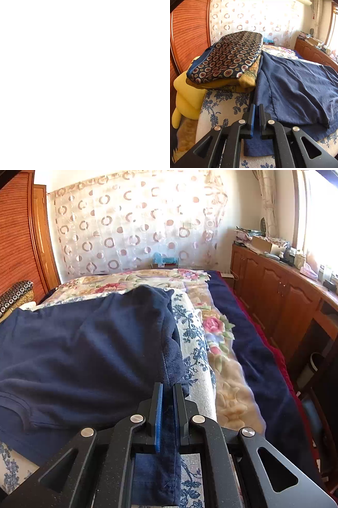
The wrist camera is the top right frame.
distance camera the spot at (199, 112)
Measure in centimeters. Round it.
26 cm
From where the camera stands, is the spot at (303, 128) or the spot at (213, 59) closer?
the spot at (303, 128)
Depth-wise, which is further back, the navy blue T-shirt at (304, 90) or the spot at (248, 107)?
the navy blue T-shirt at (304, 90)
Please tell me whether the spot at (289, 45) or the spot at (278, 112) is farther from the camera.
the spot at (289, 45)
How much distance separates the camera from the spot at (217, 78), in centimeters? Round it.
13 cm
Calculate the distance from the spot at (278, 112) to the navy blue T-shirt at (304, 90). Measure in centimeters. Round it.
11 cm
